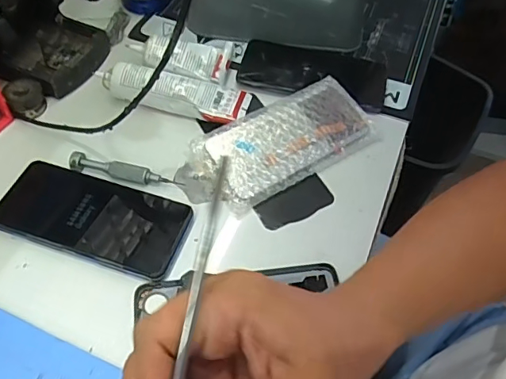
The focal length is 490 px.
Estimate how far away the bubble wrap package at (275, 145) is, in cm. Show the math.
Opposite edges: (185, 194), (354, 100)
True size across the line of sight ≈ 18.7 cm
Apparent size = √((354 - 185)² + (194 - 100)²) = 193 px
Depth = focal length · true size / apparent size = 490 · 18.7 / 193 = 47.5 cm
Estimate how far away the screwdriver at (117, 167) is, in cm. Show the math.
Opposite edges: (69, 158), (178, 184)
True size across the line of sight ≈ 10.3 cm
Apparent size = √((178 - 69)² + (184 - 158)²) = 112 px
Depth = focal length · true size / apparent size = 490 · 10.3 / 112 = 45.1 cm
